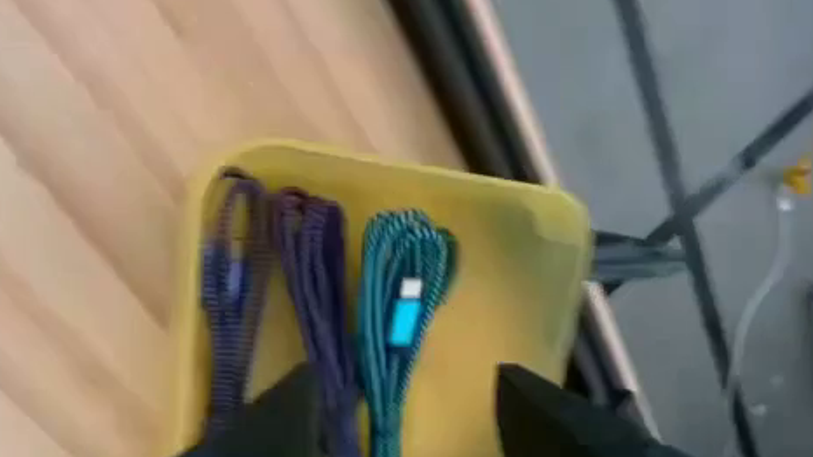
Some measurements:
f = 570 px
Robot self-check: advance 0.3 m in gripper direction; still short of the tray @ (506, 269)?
nope

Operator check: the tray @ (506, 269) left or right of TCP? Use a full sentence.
The side of the gripper that the tray @ (506, 269) is on is the right.

